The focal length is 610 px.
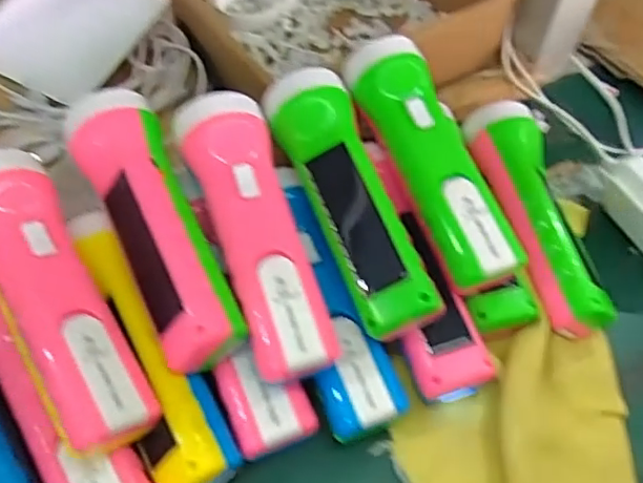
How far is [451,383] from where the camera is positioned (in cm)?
33.0

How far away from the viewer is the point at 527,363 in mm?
349

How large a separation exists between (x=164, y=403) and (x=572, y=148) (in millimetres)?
356

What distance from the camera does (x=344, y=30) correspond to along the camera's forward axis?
520 mm

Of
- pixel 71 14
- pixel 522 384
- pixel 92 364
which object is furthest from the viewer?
pixel 71 14

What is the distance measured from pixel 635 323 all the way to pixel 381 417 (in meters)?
0.192

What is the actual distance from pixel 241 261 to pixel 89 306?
3.04 inches

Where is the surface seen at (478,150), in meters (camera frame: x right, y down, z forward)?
(0.107, -0.062, 0.419)

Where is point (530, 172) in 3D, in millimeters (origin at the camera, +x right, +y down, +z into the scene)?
(139, -46, 410)

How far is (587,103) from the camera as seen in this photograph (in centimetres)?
49.8

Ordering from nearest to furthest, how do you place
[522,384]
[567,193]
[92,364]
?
[92,364], [522,384], [567,193]

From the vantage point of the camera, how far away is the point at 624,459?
13.14 inches

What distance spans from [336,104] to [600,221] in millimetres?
216

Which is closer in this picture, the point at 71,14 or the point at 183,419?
the point at 183,419

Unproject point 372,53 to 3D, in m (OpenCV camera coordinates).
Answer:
(0.031, -0.115, 0.376)

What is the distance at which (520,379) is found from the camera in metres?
0.345

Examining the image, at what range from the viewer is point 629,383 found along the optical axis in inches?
15.27

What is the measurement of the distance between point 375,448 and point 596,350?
152 millimetres

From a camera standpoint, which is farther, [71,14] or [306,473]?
[71,14]

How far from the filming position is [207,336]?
290mm

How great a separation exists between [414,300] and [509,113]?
174 mm

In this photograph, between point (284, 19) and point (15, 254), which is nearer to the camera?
point (15, 254)

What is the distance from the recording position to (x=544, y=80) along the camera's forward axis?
0.509 metres
